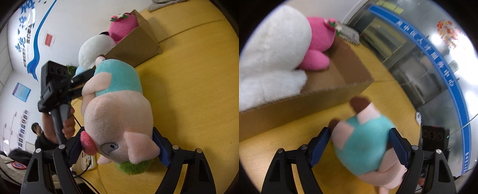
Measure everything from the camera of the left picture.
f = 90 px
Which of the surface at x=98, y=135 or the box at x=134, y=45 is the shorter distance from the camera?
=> The surface at x=98, y=135
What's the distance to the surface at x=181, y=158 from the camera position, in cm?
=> Roughly 5.4 cm
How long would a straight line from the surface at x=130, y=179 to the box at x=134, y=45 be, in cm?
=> Roughly 27.6 cm
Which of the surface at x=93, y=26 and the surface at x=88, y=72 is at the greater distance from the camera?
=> The surface at x=93, y=26
